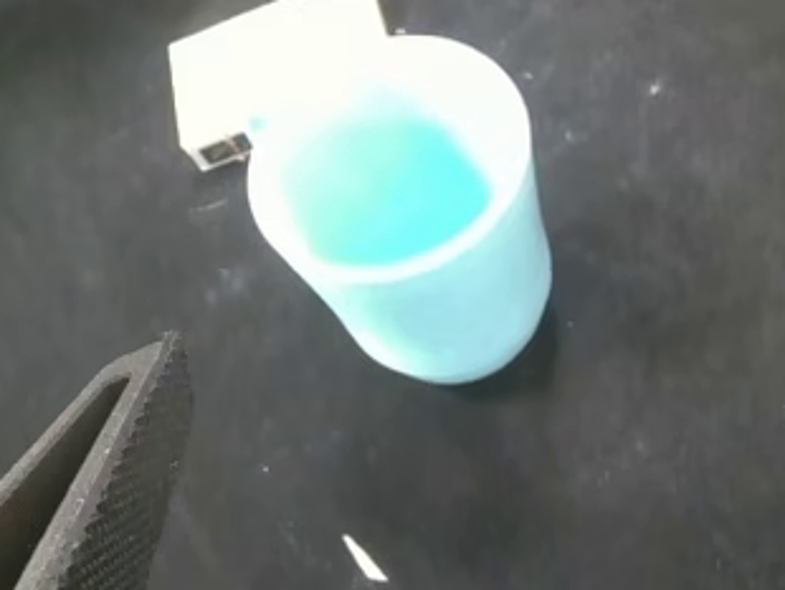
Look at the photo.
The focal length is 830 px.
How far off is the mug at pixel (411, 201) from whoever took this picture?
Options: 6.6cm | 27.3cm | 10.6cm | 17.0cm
27.3cm
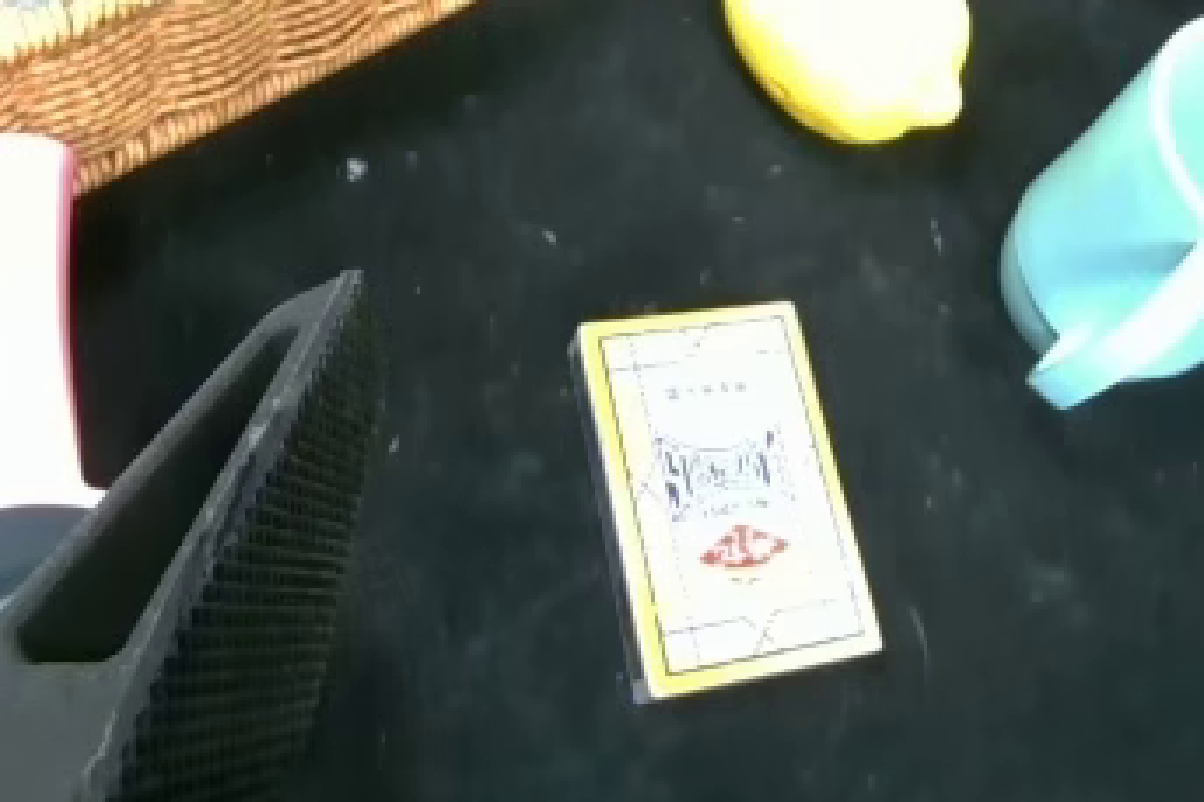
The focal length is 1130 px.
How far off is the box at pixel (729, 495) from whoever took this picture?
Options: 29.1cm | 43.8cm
29.1cm
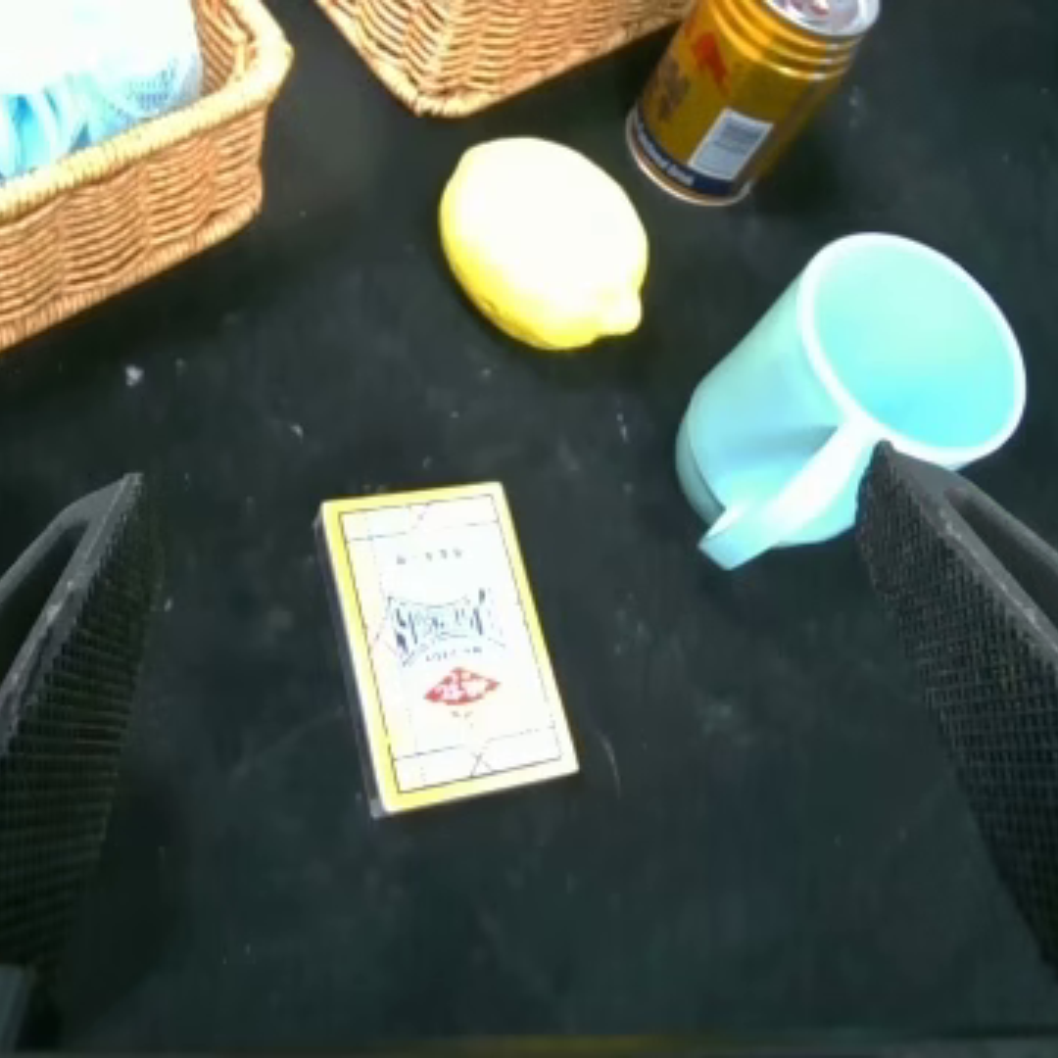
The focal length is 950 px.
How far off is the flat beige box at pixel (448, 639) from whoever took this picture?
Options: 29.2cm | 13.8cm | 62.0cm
29.2cm
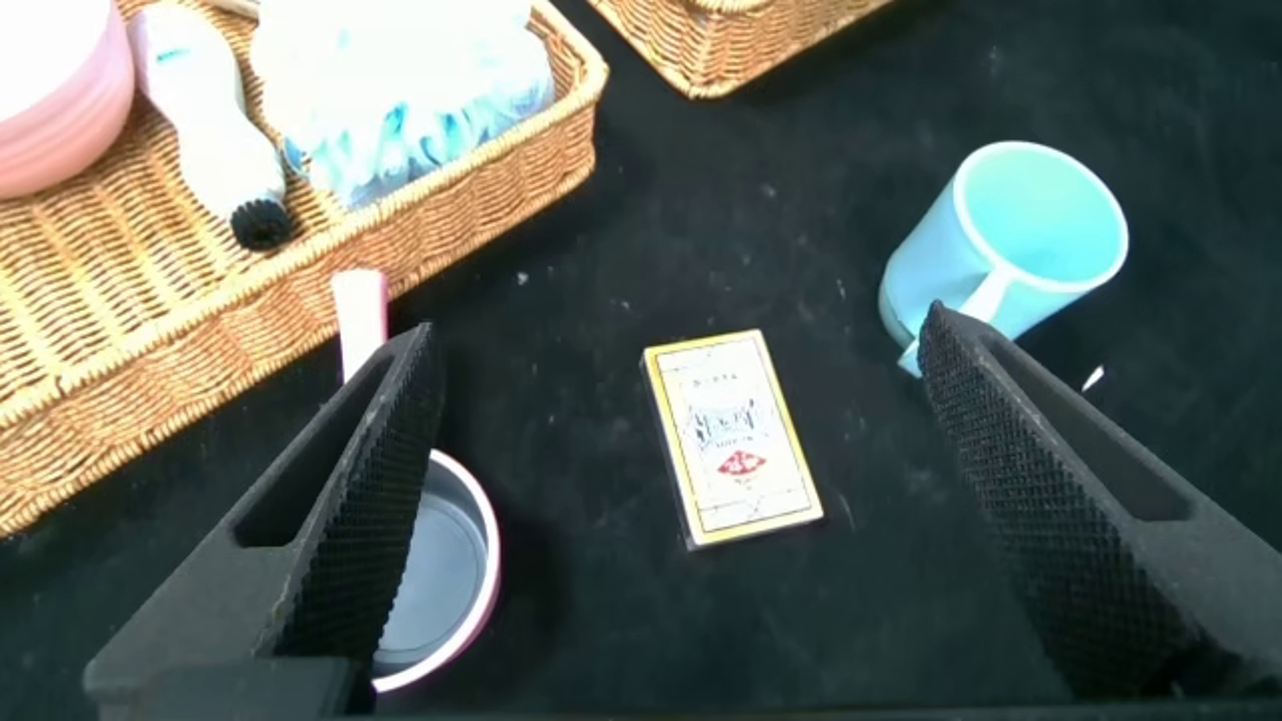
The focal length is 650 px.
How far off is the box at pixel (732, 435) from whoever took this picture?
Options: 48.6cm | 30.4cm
30.4cm
